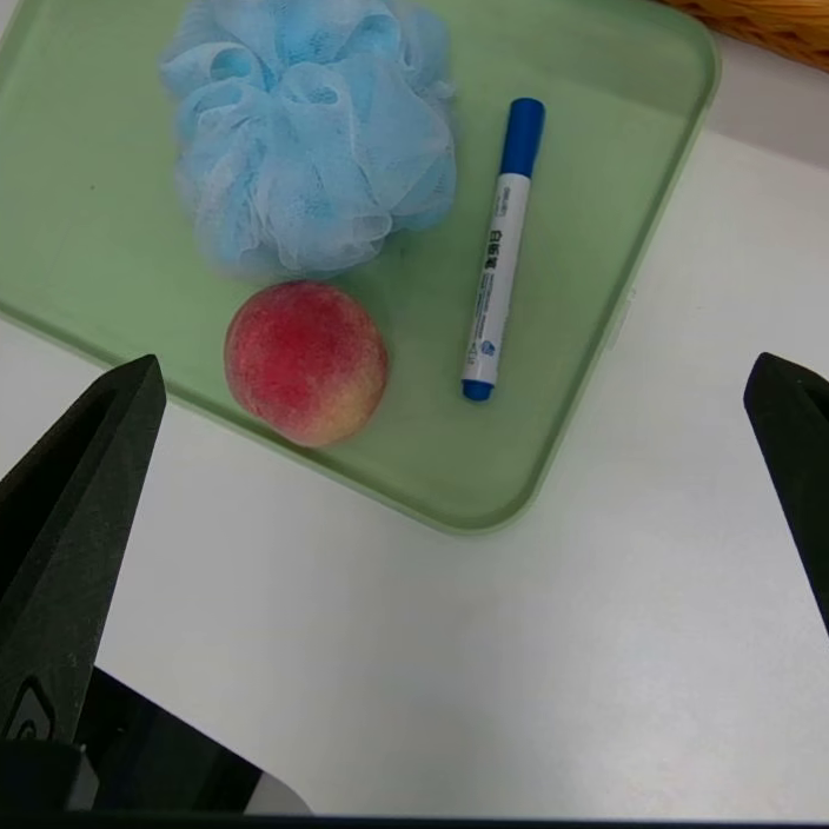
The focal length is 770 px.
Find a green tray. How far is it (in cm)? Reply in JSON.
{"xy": [53, 234], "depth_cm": 43.1}
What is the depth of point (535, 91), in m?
0.379
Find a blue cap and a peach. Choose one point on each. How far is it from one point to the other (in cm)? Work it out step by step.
Blue cap: pixel (529, 114), depth ~ 36.3 cm
Peach: pixel (304, 346), depth ~ 31.7 cm
Gap in the image plane ~ 15.3 cm
Depth gap = 36.3 - 31.7 = 4.6 cm
Distance = sqrt(gap in the image plane**2 + depth gap**2) = sqrt(15.3**2 + 4.6**2) = 16.0 cm
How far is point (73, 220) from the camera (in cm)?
42.9
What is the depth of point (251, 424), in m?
0.391
